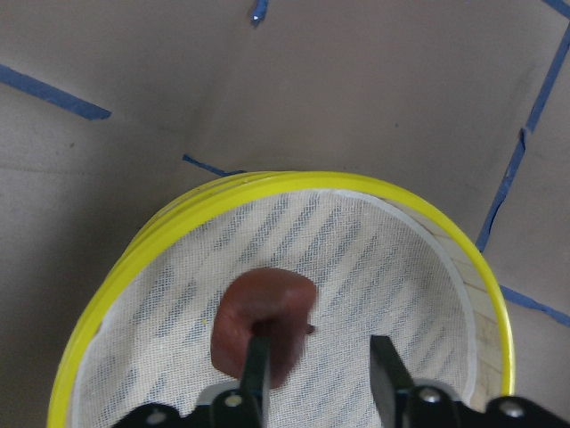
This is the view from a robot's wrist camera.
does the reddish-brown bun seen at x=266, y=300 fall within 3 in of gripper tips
yes

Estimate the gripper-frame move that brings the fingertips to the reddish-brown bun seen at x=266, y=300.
left: 0.8 in / up: 0.8 in / forward: 0.5 in

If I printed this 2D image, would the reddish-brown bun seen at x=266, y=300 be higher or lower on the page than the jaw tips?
higher

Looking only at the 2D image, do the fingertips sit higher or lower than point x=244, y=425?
higher

